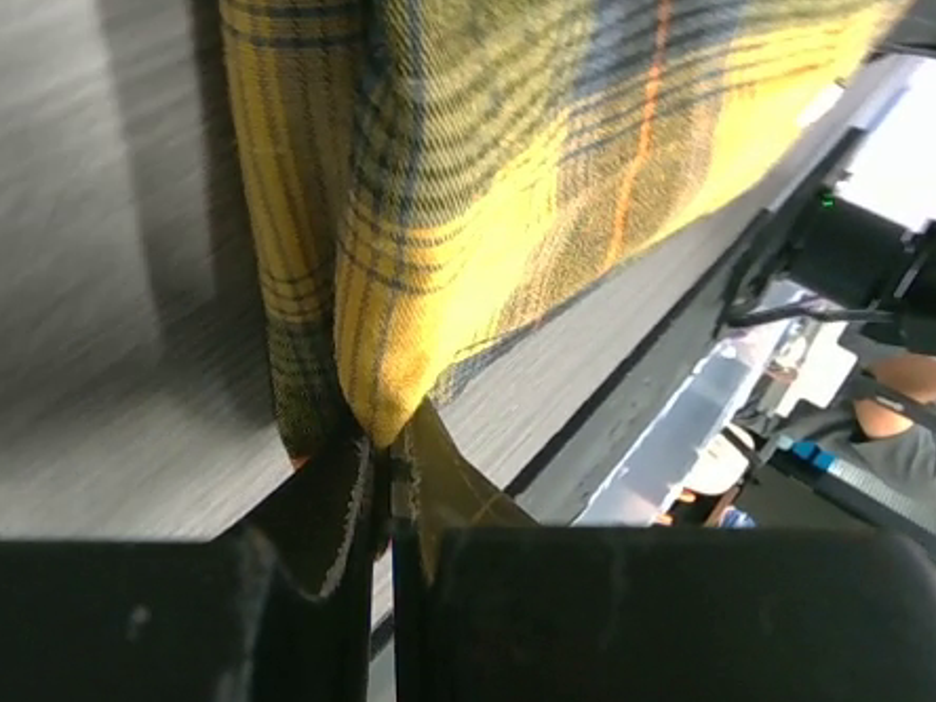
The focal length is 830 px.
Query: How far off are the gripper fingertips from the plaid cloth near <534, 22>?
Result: 7.0 centimeters
